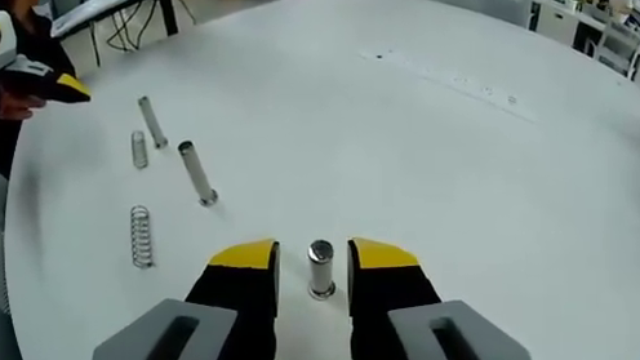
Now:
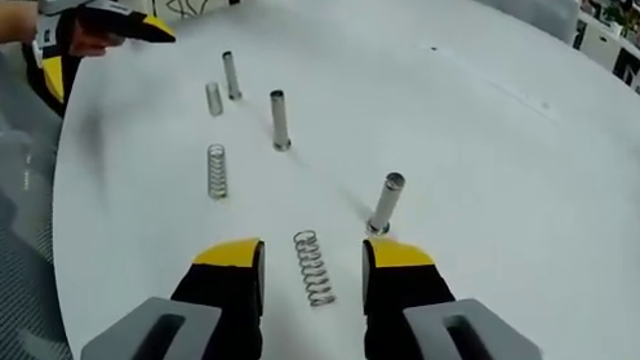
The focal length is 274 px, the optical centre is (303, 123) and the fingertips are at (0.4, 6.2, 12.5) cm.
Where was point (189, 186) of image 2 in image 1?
[115, 254]
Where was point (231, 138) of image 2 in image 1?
[156, 195]
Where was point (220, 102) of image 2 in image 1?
[144, 153]
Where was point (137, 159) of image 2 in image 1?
[68, 226]
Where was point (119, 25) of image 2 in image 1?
[38, 86]
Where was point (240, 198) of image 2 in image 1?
[167, 264]
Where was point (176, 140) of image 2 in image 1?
[102, 200]
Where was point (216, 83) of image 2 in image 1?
[141, 131]
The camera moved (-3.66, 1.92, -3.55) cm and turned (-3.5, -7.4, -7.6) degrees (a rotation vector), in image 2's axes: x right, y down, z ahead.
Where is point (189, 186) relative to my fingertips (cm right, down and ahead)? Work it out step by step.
Same point in image 1: (115, 254)
Lens distortion: too large to triangulate
Estimated depth ~ 21.5 cm
Right of the camera ~ -9.8 cm
Down from the camera ~ 5.4 cm
Offset = (right, down, depth) - fingertips = (-9.8, 5.4, 21.5) - (0.4, 6.2, 12.5) = (-10.2, -0.8, 9.0) cm
Between the fingers? no
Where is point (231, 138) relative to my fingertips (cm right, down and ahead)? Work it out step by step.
Same point in image 1: (156, 195)
Lens distortion: too large to triangulate
Estimated depth ~ 26.3 cm
Right of the camera ~ -7.1 cm
Down from the camera ~ 1.5 cm
Offset = (right, down, depth) - fingertips = (-7.1, 1.5, 26.3) - (0.4, 6.2, 12.5) = (-7.5, -4.7, 13.8) cm
Between the fingers? no
